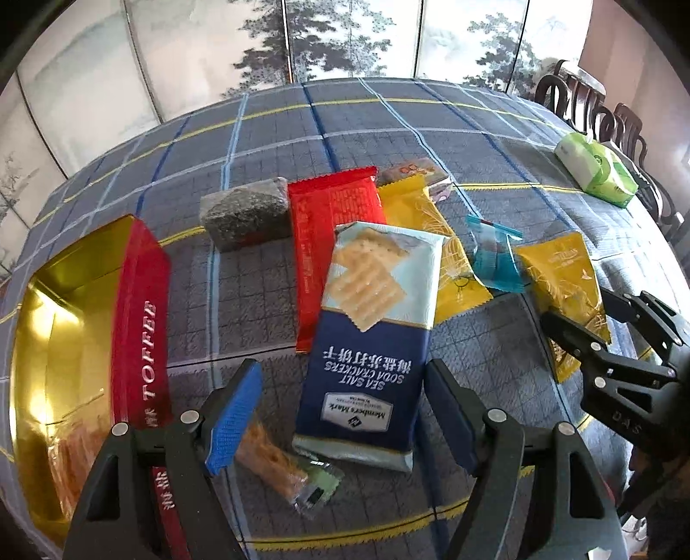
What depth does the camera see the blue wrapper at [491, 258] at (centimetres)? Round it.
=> 15 centimetres
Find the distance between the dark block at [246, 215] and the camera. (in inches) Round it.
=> 6 inches
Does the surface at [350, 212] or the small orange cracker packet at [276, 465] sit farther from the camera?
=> The surface at [350, 212]
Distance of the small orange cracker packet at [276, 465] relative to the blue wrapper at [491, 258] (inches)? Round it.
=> 7 inches
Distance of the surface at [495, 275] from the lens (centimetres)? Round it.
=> 15 centimetres
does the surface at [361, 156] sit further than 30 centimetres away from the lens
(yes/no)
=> No
